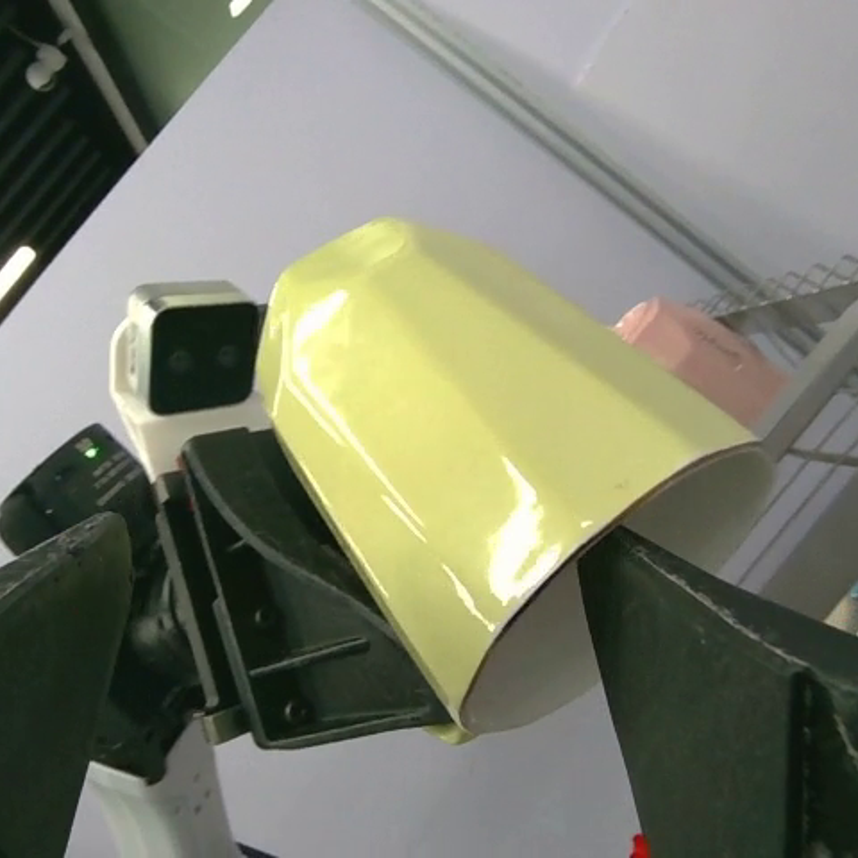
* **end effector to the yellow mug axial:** 8 millimetres
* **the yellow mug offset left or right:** right 24 millimetres
